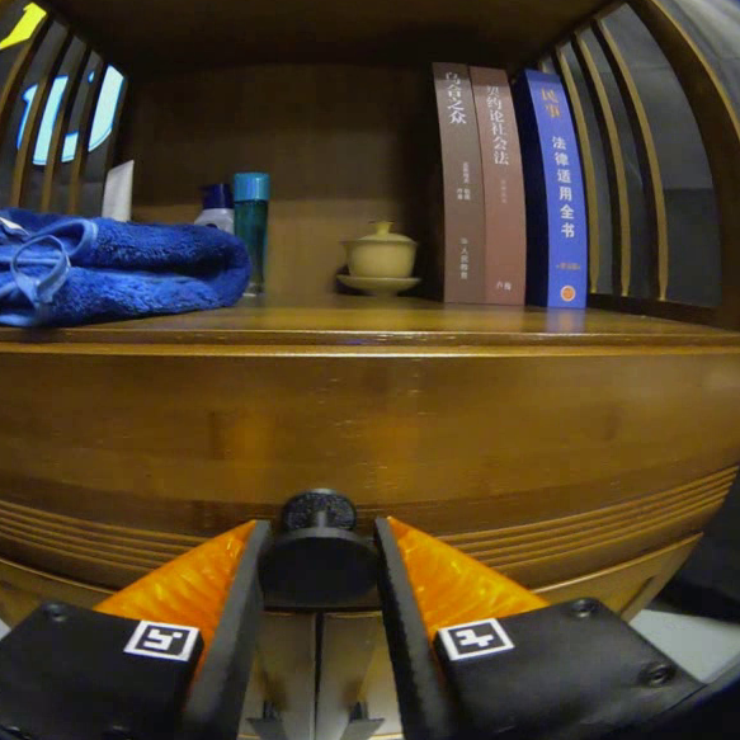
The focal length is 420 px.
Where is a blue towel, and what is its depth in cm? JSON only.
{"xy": [53, 270], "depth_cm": 12.9}
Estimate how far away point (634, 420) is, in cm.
13.6
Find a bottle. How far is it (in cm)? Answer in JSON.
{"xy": [250, 182], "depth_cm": 36.9}
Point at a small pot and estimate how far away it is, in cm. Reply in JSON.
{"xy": [381, 255], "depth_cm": 38.3}
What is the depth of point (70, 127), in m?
0.315
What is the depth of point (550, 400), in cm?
13.4
